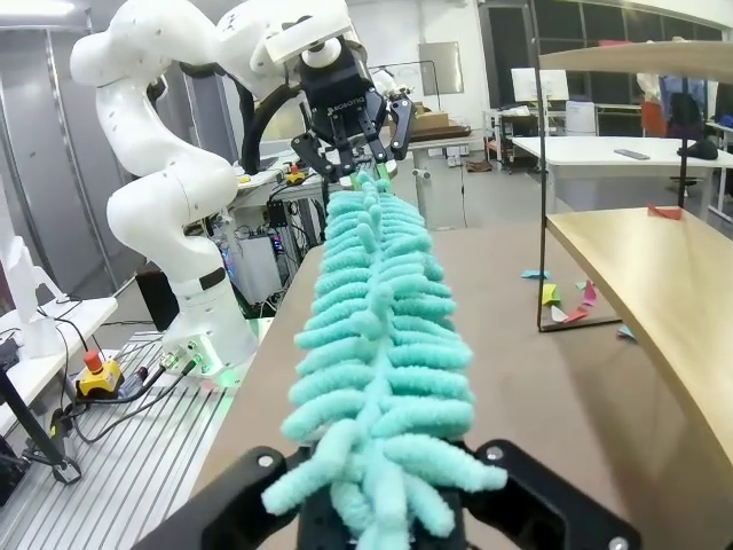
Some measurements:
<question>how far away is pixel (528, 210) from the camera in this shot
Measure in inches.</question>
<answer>That's 138.4 in.</answer>
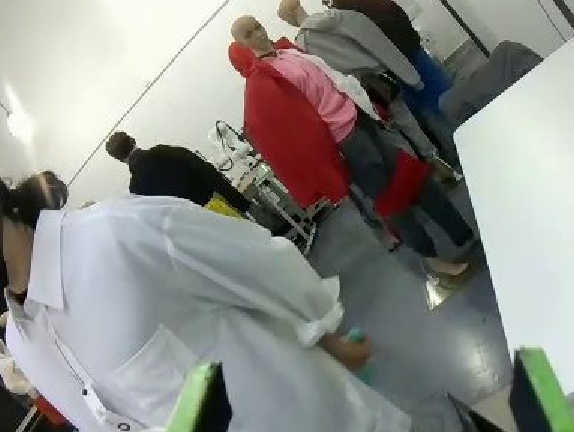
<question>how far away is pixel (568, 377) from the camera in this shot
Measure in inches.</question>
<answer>That's 23.5 in.</answer>
